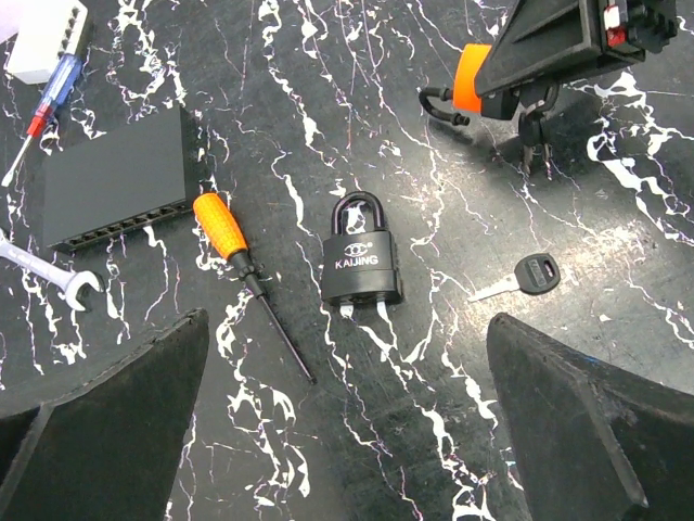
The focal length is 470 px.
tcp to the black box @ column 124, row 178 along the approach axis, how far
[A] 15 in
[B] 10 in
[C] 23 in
B
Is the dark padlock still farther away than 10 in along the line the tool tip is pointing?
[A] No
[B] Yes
A
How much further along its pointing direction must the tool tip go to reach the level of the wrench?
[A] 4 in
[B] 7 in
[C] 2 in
B
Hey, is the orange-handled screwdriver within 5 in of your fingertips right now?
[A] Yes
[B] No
B
